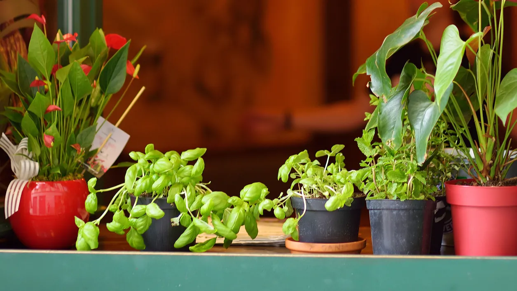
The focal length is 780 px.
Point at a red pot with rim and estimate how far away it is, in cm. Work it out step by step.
Position in the image: (50, 214)
Opposite edges: (20, 240), (85, 183)
Apparent span = √((85 − 20)² + (240 − 183)²) = 86 px
Real span ≈ 14.5 cm
Depth = focal length × real span ÷ apparent span = 780 × 14.5 ÷ 86 = 131.5 cm
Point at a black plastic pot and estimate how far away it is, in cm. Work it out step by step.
Position in the image: (328, 221)
Opposite edges: (300, 219), (359, 223)
Apparent span = √((359 − 300)² + (223 − 219)²) = 59 px
Real span ≈ 9.5 cm
Depth = focal length × real span ÷ apparent span = 780 × 9.5 ÷ 59 = 125.6 cm
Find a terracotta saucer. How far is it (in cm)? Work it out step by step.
Position in the image: (324, 246)
Opposite edges: (285, 246), (365, 246)
Apparent span = 365 − 285 = 80 px
Real span ≈ 12.7 cm
Depth = focal length × real span ÷ apparent span = 780 × 12.7 ÷ 80 = 123.8 cm
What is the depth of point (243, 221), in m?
1.239
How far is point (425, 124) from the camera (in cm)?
113.1
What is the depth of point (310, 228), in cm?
125.4
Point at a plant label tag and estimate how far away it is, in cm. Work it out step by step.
Position in the image: (107, 148)
Opposite edges: (96, 177), (113, 125)
Apparent span = √((113 − 96)² + (177 − 125)²) = 55 px
Real span ≈ 10.1 cm
Depth = focal length × real span ÷ apparent span = 780 × 10.1 ÷ 55 = 143.2 cm
